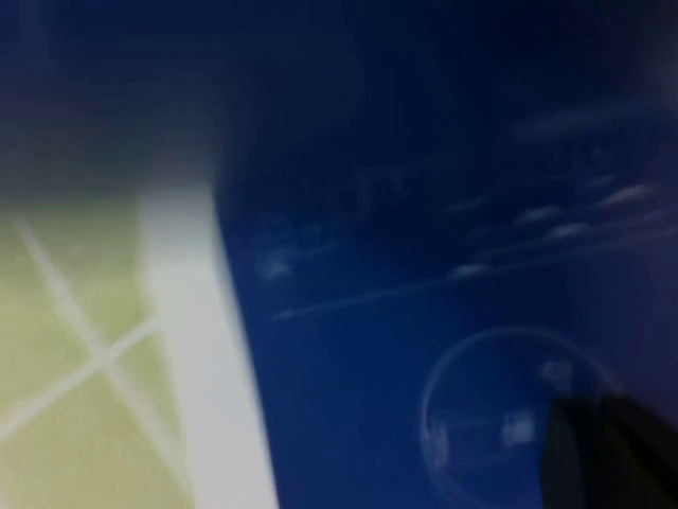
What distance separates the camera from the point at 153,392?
13.9 centimetres

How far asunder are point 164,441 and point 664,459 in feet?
0.31

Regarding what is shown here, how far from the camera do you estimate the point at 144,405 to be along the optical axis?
0.455 ft

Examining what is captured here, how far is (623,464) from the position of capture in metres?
0.09

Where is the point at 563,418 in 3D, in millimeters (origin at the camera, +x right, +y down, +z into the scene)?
(37, 25, 107)

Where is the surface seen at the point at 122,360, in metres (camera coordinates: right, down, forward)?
(-0.047, 0.020, 0.140)

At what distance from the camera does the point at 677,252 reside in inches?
4.96

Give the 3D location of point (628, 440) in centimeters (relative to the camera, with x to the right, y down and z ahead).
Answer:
(4.3, 2.6, 9.7)

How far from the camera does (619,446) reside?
0.308 ft

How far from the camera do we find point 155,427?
138mm

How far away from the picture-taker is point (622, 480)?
0.280ft

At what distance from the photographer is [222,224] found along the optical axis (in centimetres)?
13.8

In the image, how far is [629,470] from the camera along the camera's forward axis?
8.8 centimetres
